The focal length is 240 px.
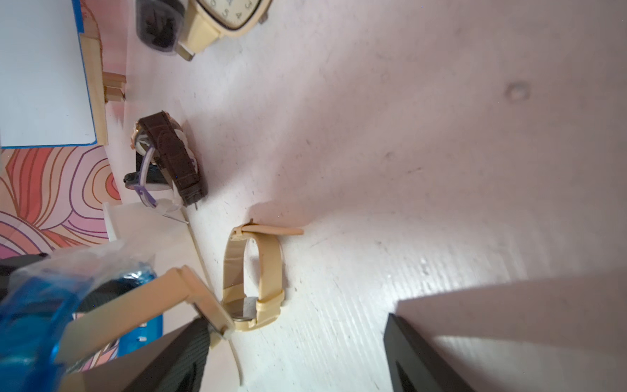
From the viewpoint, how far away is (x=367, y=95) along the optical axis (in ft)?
0.273

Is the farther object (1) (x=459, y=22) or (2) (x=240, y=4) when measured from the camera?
(2) (x=240, y=4)

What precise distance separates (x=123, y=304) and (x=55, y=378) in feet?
0.070

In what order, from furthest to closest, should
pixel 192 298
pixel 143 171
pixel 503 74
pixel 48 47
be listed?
pixel 48 47 → pixel 143 171 → pixel 192 298 → pixel 503 74

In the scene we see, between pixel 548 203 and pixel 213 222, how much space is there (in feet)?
0.690

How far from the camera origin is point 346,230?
105 mm

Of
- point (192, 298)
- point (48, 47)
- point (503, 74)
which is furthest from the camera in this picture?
point (48, 47)

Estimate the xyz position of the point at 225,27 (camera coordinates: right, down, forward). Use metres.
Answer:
(-0.039, -0.070, 0.103)

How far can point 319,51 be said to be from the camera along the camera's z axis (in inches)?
3.62

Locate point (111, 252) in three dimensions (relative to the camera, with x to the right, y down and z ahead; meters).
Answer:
(-0.082, 0.021, 0.093)

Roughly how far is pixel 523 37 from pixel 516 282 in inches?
2.26

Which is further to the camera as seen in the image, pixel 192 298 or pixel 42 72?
pixel 42 72

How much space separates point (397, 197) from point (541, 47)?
0.048 meters

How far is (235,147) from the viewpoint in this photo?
0.152 meters

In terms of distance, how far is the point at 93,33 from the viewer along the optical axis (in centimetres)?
23.3

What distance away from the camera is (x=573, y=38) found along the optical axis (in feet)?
0.168

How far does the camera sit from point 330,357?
0.135 m

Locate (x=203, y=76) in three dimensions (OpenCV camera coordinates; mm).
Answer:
(-76, -77, 160)

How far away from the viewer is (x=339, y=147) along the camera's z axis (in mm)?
96

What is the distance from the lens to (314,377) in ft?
0.494

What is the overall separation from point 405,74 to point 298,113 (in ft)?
0.158

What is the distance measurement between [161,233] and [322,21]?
235mm

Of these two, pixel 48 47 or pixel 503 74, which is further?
pixel 48 47
